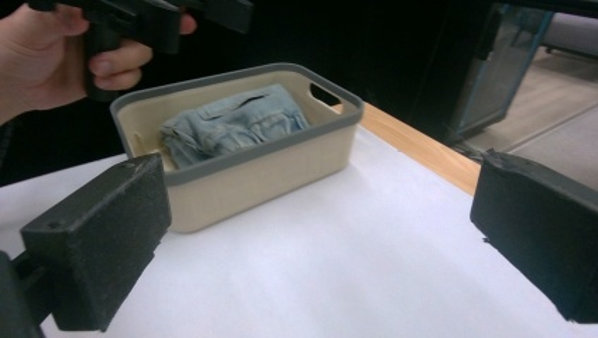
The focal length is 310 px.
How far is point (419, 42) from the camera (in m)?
1.23
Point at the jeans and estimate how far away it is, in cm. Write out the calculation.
Position in the image: (254, 116)
Endpoints: (165, 144), (296, 104)
Size in pixels = sqrt((296 - 165)^2 + (144 - 104)^2) = 137 px
Real size ≈ 18.0 cm
Depth = focal length * real size / size in pixels = 310 * 18.0 / 137 = 40.7 cm
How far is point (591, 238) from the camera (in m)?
0.06
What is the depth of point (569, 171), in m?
1.56
